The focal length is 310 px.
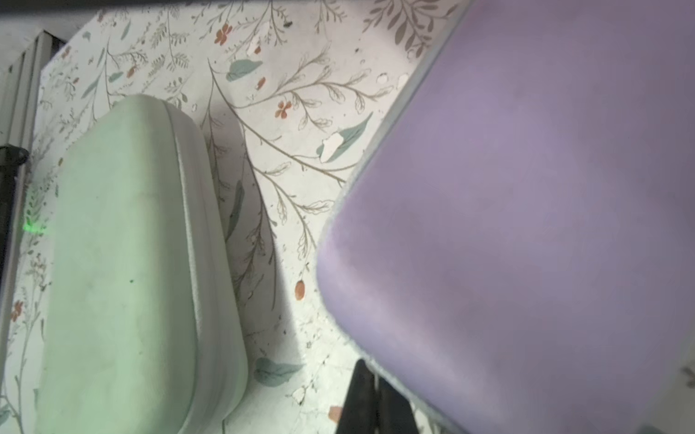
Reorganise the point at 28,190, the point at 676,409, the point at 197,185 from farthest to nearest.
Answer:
the point at 28,190, the point at 197,185, the point at 676,409

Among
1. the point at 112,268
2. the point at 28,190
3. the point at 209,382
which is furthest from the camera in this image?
the point at 28,190

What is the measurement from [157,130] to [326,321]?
0.13 m

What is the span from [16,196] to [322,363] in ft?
1.20

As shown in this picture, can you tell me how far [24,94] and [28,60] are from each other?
76 millimetres

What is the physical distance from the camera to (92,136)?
18.7 cm

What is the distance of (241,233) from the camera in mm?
176

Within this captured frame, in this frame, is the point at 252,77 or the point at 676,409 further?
the point at 252,77

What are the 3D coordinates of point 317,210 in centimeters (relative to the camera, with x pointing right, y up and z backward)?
(-1.4, 0.3, -15.6)

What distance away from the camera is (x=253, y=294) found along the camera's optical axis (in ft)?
0.53

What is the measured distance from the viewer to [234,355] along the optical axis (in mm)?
136

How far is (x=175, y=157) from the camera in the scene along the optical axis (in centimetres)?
16.8

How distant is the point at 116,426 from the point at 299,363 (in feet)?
0.20

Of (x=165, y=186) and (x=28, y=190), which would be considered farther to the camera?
(x=28, y=190)

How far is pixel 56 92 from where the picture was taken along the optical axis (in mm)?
376

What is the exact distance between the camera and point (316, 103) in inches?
6.98

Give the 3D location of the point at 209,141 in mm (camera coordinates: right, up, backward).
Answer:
(-91, 48, -215)

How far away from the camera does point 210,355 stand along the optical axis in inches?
4.98

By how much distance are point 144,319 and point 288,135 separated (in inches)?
4.17

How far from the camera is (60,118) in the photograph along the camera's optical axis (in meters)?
0.35

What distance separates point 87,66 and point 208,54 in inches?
8.22

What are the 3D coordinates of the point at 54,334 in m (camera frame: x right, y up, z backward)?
(-0.126, -0.047, -0.149)
